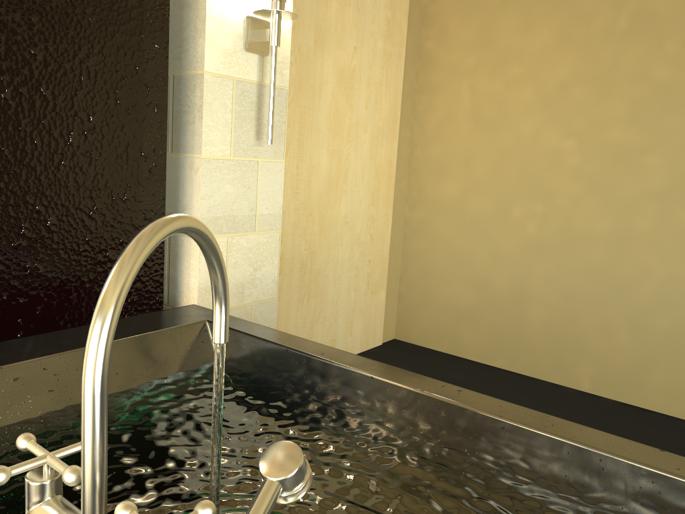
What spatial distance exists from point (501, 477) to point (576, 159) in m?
2.59

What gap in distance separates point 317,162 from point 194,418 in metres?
2.10

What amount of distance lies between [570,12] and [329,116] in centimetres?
149

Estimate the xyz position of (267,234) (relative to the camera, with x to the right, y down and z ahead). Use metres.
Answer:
(-0.33, -0.10, 2.60)

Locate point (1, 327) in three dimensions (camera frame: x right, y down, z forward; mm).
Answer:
(-1015, 208, 1782)

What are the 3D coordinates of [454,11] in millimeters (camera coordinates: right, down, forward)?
(712, -1560, 3777)

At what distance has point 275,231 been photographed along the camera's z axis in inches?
104

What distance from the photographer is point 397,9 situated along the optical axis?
12.1 ft

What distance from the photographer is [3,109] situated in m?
1.69

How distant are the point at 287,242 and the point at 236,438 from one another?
1924 mm

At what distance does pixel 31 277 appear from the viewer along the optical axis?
6.00ft

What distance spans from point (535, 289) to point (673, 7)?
1676mm

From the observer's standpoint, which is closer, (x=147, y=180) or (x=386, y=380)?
(x=386, y=380)

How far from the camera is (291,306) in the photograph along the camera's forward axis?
3.31 meters

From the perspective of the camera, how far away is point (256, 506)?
1.90 feet

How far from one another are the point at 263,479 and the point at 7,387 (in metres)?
1.00

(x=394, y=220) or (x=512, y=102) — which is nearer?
(x=512, y=102)

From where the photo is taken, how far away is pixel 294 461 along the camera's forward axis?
0.61 metres

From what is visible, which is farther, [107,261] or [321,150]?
[321,150]

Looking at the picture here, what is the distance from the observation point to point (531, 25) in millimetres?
3494

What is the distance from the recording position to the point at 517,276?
369 centimetres

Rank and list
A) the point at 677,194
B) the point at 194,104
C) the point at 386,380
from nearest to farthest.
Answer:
1. the point at 386,380
2. the point at 194,104
3. the point at 677,194

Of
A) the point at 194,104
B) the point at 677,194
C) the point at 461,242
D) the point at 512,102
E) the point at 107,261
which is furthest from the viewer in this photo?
the point at 461,242
